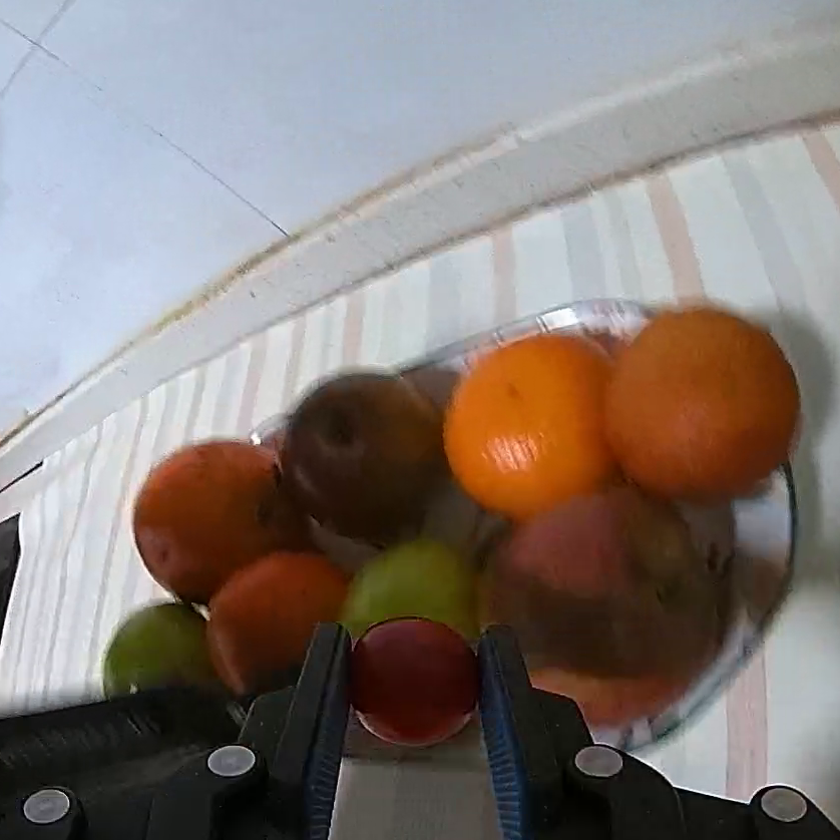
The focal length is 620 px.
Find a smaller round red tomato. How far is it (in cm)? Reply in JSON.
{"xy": [413, 670], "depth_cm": 10.9}
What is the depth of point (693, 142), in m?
0.234
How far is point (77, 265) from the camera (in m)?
0.341
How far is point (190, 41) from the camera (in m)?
0.208
